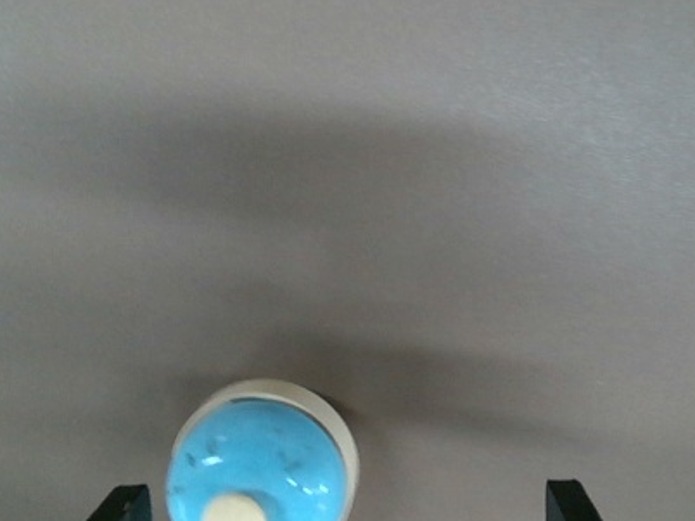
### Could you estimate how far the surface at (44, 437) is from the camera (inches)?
9.9

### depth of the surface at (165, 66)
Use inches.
8.8

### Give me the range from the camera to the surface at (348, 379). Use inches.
9.1

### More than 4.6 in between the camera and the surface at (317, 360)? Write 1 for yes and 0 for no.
1

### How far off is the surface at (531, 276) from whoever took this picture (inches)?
8.5

